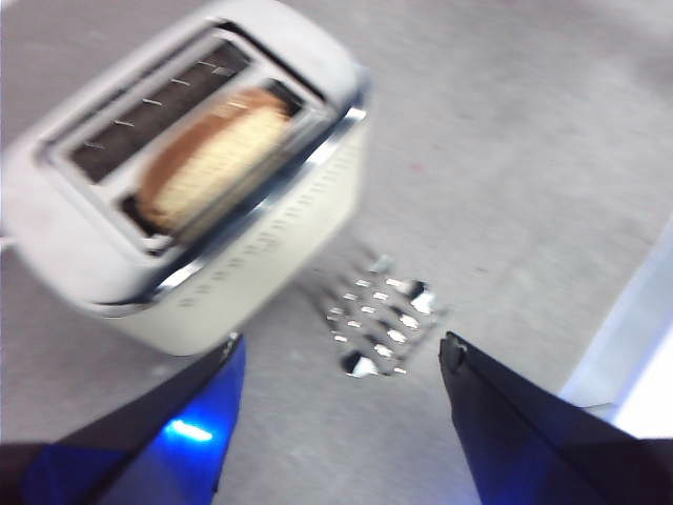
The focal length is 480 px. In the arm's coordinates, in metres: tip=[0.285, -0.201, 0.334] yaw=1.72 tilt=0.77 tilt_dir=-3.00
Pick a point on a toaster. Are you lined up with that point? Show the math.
Toaster: pixel (179, 284)
Where the gripper would land if it went straight down: (346, 428)
Offset right in the picture ≈ -0.100 m
Offset up in the picture ≈ 0.072 m
Picture right, in the arm's axes = (cos(yaw), sin(yaw)) = (cos(1.72), sin(1.72)) = (-0.149, 0.989)
Picture up, in the arm's axes = (-sin(yaw), cos(yaw)) = (-0.989, -0.149)
Move = offset right * picture right + offset up * picture up = -0.100 * (-0.149, 0.989) + 0.072 * (-0.989, -0.149) = (-0.056, -0.110) m
Target = tip + move = (0.285, -0.201) + (-0.056, -0.110) = (0.229, -0.311) m
Length of the move = sqrt((-0.056)^2 + (-0.110)^2) = 0.123 m
Lined up (within 0.02 m)? 0.123 >= 0.02, so no
